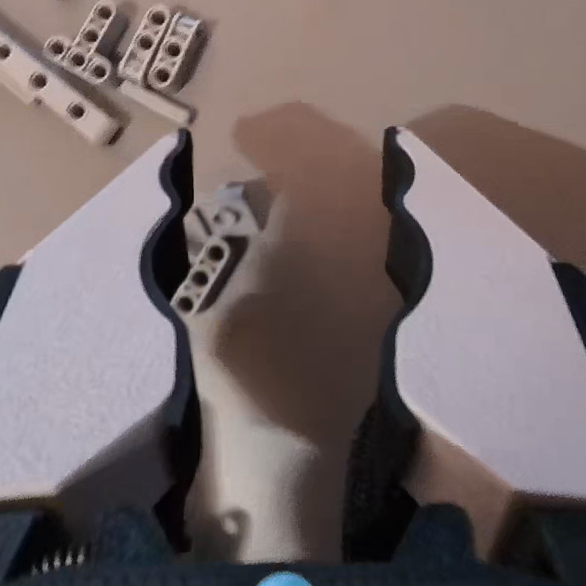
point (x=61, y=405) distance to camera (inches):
2.9
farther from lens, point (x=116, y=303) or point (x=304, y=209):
point (x=304, y=209)
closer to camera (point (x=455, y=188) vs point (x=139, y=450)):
point (x=139, y=450)
